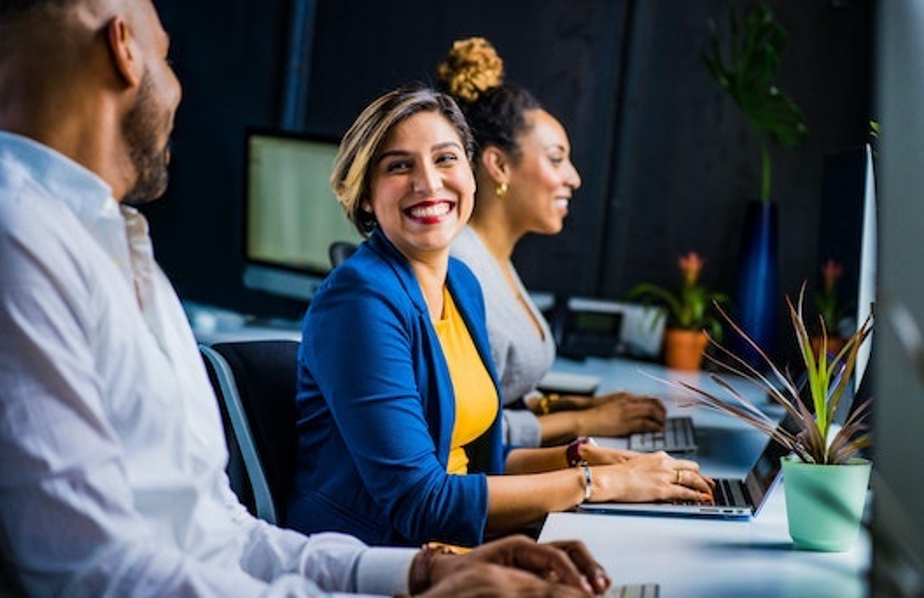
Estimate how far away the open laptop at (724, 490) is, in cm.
215.1
